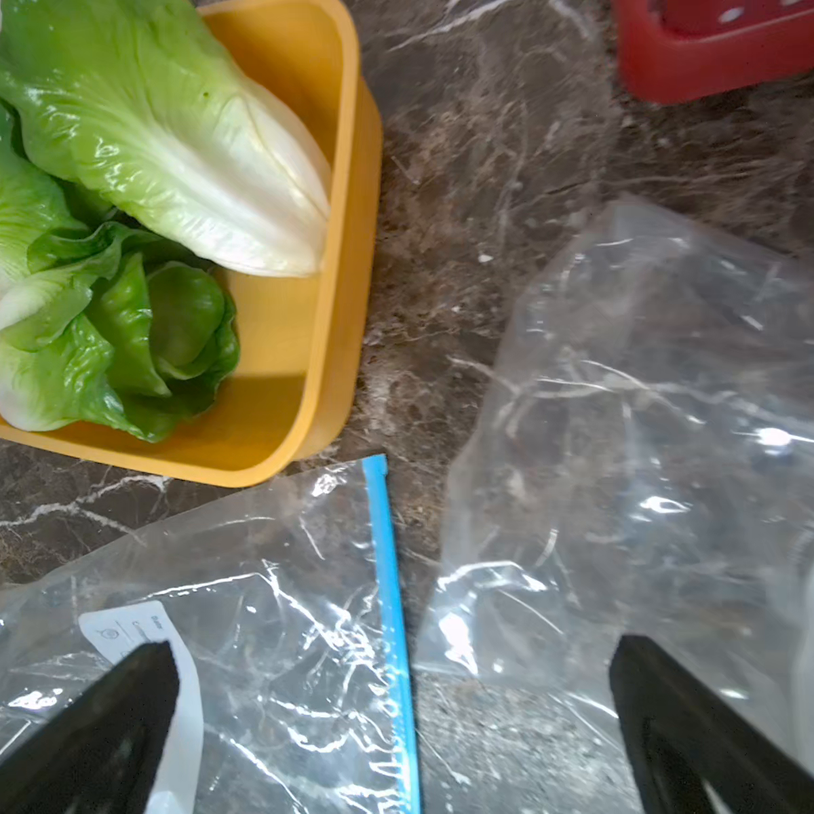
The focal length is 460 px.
The blue strip near x=376, y=464 sits 28 cm from the camera.
The approach-axis offset between the TCP and the yellow tray near x=276, y=416 is 20 cm.
The blue strip near x=376, y=464 lies to the gripper's left.
